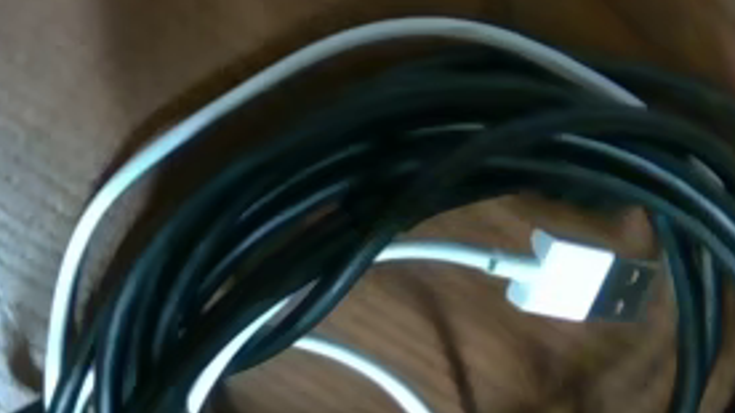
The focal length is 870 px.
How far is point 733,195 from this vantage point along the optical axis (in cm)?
16.0

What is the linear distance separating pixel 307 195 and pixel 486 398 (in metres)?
0.072

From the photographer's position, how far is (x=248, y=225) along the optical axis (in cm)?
13.9

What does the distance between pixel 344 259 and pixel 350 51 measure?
39mm

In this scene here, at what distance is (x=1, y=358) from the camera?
15.0 cm

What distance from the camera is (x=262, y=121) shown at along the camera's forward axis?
15.2cm

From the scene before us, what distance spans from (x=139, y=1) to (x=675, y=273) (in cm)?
10.3

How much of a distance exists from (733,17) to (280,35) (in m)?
0.084

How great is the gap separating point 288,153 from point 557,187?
45mm

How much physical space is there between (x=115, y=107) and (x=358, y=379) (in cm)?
7.3

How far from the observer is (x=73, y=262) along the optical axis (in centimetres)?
14.6

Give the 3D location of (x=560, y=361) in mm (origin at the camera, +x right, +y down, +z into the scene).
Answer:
(39, 32, 190)

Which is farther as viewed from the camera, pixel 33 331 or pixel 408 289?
pixel 408 289

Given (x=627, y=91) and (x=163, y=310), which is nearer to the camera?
(x=163, y=310)

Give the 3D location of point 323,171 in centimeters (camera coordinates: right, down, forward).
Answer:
(-0.8, -0.5, 14.0)

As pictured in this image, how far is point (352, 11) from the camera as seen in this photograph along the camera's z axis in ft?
0.501

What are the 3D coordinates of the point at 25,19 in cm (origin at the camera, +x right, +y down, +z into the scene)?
(-5.5, -3.1, 13.5)

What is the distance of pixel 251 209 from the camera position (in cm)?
13.9

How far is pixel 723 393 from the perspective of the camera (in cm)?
18.3

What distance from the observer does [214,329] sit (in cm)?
13.7

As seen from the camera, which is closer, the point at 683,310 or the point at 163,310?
the point at 163,310
